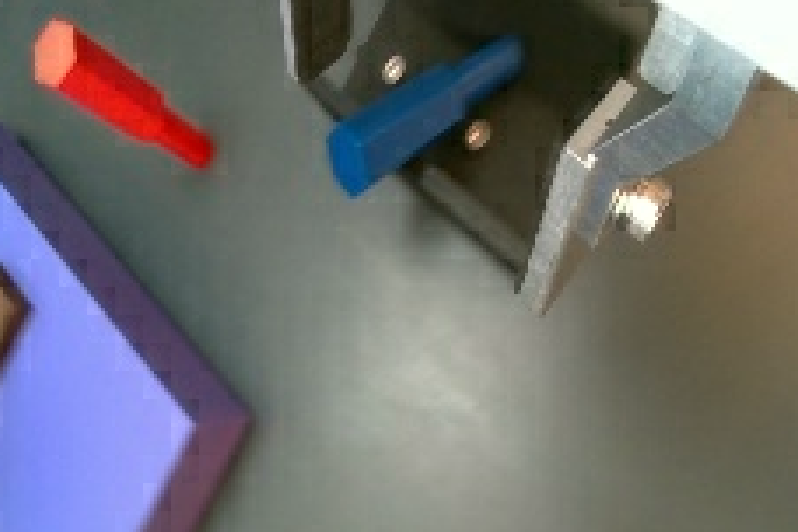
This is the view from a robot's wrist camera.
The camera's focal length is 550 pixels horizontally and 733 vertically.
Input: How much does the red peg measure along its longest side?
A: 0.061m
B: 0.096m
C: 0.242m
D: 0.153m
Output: B: 0.096m
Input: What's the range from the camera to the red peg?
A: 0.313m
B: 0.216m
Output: B: 0.216m
